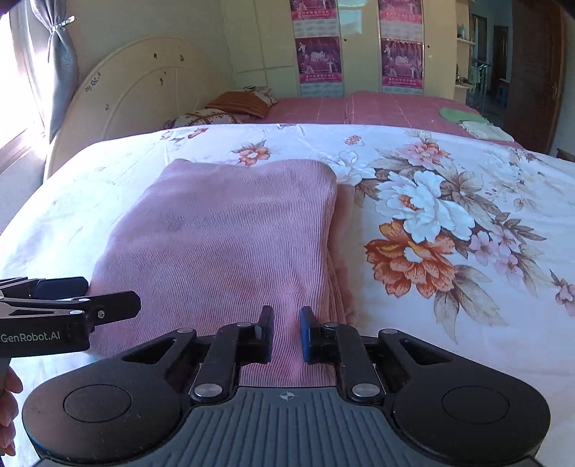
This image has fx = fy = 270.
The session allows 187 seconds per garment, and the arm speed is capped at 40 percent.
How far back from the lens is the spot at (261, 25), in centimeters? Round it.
about 175 centimetres
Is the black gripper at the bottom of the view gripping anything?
It doesn't appear to be gripping anything; its prongs are apart in front of the mauve fabric.
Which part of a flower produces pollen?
The anther
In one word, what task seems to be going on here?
Folding
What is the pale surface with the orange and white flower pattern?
It is a floral-printed cloth spread out flat.
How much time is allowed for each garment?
Each garment is allowed 187 seconds.
